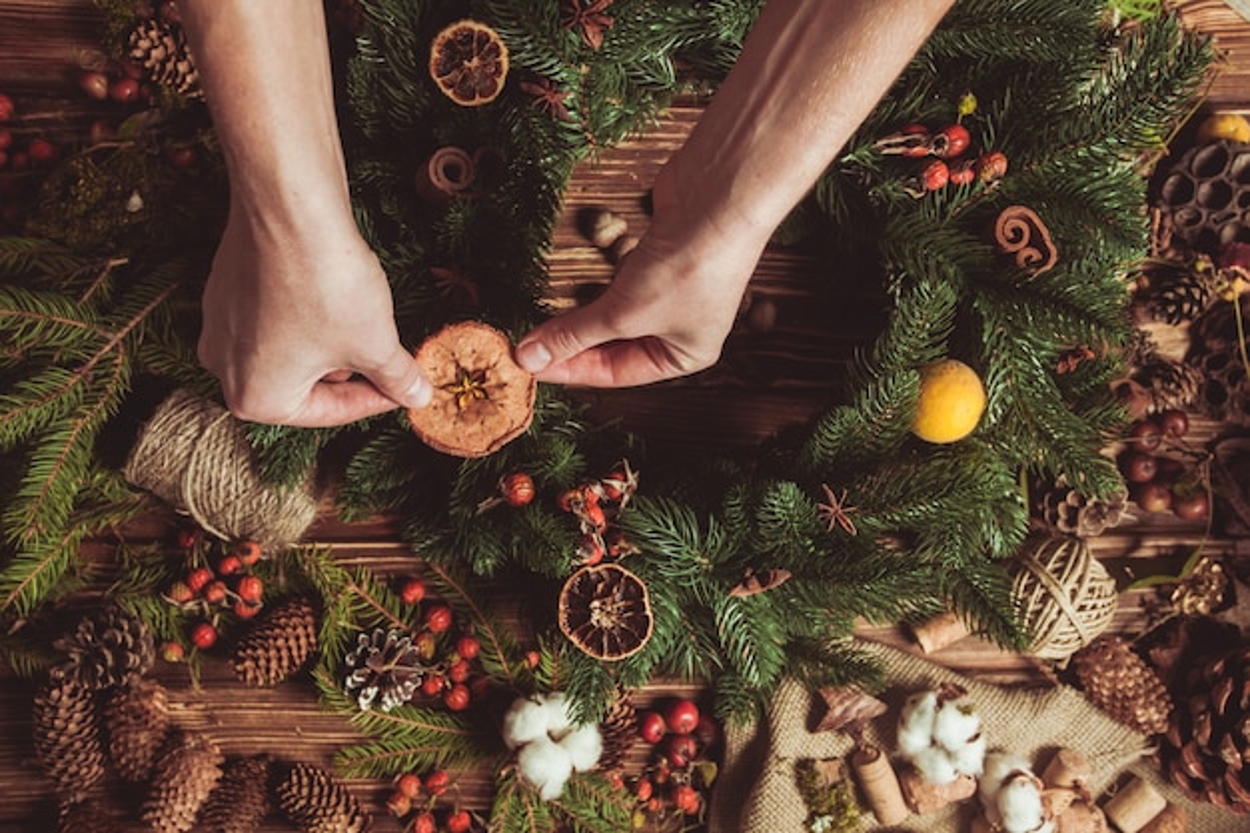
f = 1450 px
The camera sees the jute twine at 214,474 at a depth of 28.0 in.
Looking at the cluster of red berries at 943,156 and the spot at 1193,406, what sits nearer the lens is the cluster of red berries at 943,156.
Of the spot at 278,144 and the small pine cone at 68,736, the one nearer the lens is the spot at 278,144.
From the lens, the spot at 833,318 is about 30.9 in away.
